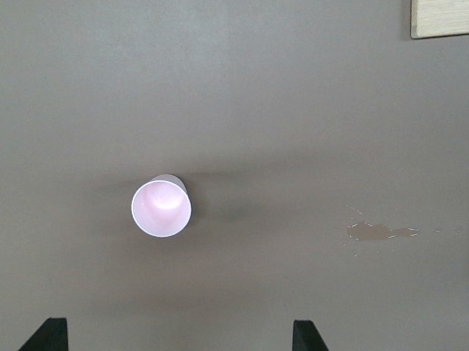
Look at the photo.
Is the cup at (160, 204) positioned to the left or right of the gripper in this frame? left
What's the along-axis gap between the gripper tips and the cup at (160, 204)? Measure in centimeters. about 39.8 cm
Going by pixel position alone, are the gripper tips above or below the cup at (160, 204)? below
